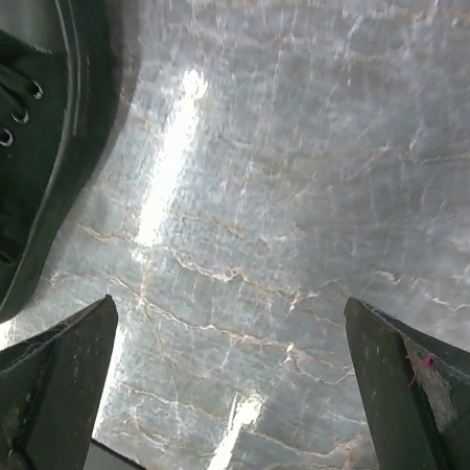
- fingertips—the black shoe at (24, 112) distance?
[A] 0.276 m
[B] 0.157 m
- [B] 0.157 m
